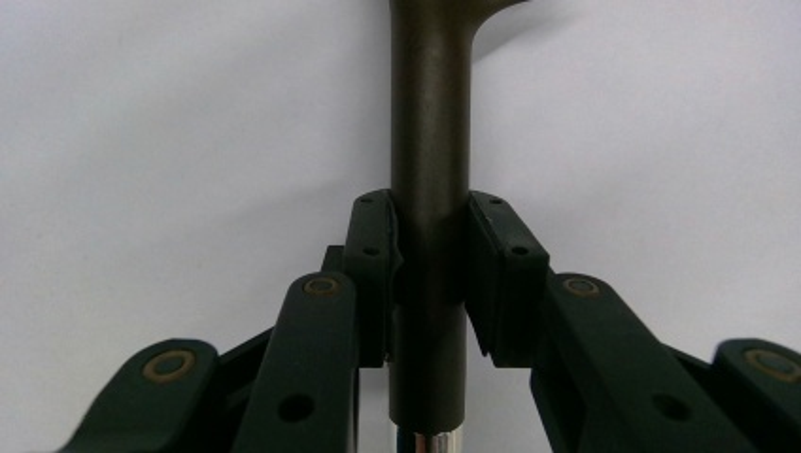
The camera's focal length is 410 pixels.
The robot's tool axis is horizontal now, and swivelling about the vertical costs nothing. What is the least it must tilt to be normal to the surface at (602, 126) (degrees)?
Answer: 90
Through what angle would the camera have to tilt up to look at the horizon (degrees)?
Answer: 79
